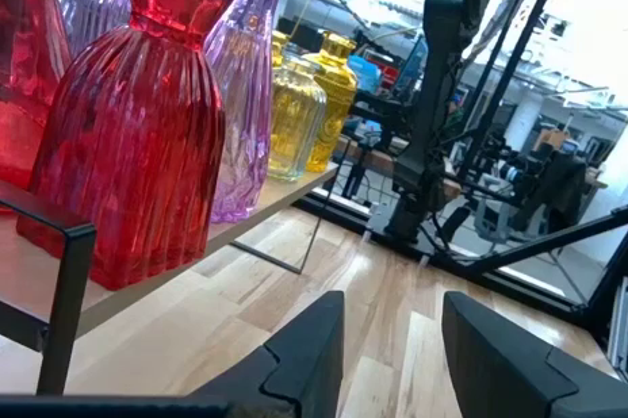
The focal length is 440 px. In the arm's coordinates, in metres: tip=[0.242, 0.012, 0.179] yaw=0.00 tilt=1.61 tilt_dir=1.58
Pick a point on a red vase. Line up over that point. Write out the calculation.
Red vase: at (127, 163)
Going straight down, the gripper lands: below the picture
Error right in the picture ≈ -0.096 m
Error up in the picture ≈ 0.055 m
Picture right, in the arm's axes = (cos(yaw), sin(yaw)) = (cos(0.00), sin(0.00)) = (1.000, 0.000)
Picture up, in the arm's axes = (-sin(yaw), cos(yaw)) = (0.000, 1.000)
Move = error right * picture right + error up * picture up = -0.096 * (1.000, 0.000) + 0.055 * (0.000, 1.000) = (-0.096, 0.055) m
New position = tip + move = (0.242, 0.012) + (-0.096, 0.055) = (0.146, 0.067) m
Distance to move = sqrt((-0.096)^2 + 0.055^2) = 0.111 m
Lined up to begin with (within 0.02 m)? 0.111 >= 0.02, so no
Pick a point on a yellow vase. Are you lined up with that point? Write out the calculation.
Yellow vase: at (334, 77)
Going straight down, the gripper lands: below the picture
Error right in the picture ≈ -0.054 m
Error up in the picture ≈ 0.324 m
Picture right, in the arm's axes = (cos(yaw), sin(yaw)) = (cos(0.00), sin(0.00)) = (1.000, 0.000)
Picture up, in the arm's axes = (-sin(yaw), cos(yaw)) = (0.000, 1.000)
Move = error right * picture right + error up * picture up = -0.054 * (1.000, 0.000) + 0.324 * (0.000, 1.000) = (-0.054, 0.324) m
New position = tip + move = (0.242, 0.012) + (-0.054, 0.324) = (0.188, 0.336) m
Distance to move = sqrt((-0.054)^2 + 0.324^2) = 0.328 m
Lined up (within 0.02 m)? 0.328 >= 0.02, so no
